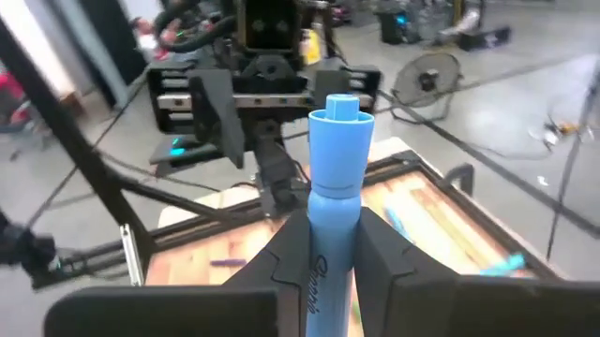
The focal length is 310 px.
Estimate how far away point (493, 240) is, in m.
0.587
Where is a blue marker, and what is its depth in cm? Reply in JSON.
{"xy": [340, 125], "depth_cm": 8.1}
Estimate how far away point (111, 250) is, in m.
0.771
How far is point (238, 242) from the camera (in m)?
0.726
